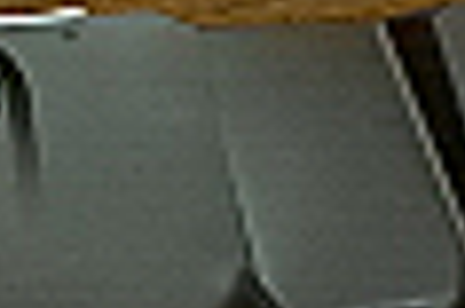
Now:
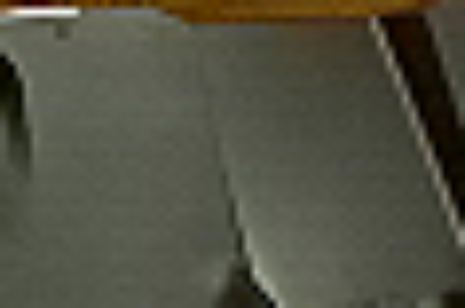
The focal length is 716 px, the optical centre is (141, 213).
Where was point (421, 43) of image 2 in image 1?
[429, 51]
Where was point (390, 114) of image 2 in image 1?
[398, 123]
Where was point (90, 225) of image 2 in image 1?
[98, 230]
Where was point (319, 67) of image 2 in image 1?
[326, 72]
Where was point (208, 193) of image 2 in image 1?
[216, 199]
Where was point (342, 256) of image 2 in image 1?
[349, 262]
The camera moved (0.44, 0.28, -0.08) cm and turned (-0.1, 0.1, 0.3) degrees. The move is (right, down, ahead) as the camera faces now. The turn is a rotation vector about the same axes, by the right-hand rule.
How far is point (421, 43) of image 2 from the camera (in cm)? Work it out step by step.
In image 1: (429, 51)
Lens distortion: small
Corrected for the turn = (429, 51) rotated by (0.1, -0.1, -0.3) degrees = (427, 48)
Parallax in x = 427 - 421 = 6 px, too small to triangulate
Depth by eye ~ 56.1 cm
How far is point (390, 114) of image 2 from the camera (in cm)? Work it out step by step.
In image 1: (398, 123)
Lens distortion: small
Corrected for the turn = (398, 123) rotated by (0.1, -0.1, -0.3) degrees = (396, 120)
Parallax in x = 396 - 390 = 6 px, too small to triangulate
Depth by eye ~ 55.5 cm
